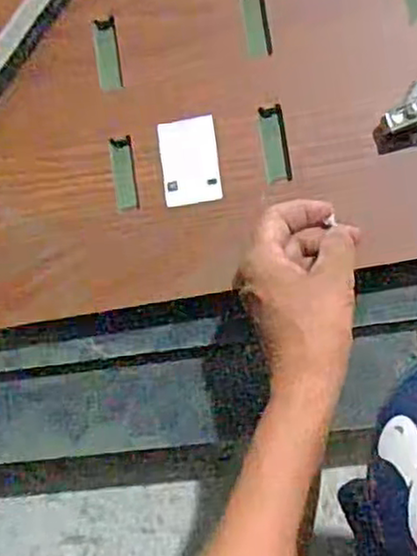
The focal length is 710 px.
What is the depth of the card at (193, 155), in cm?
49.6
